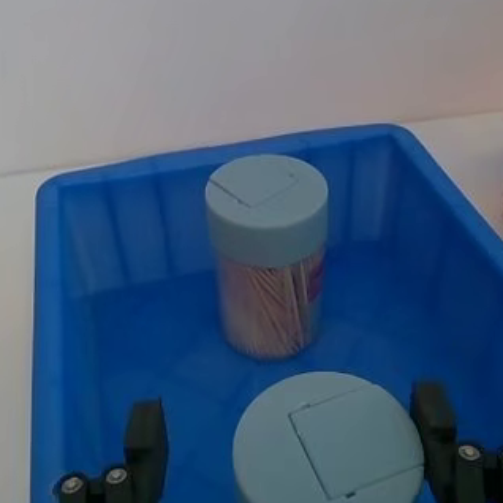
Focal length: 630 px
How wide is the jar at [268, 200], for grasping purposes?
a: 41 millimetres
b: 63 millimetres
a

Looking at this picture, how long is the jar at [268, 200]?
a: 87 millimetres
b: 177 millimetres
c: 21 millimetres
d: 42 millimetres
a

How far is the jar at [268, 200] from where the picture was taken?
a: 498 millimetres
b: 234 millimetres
b

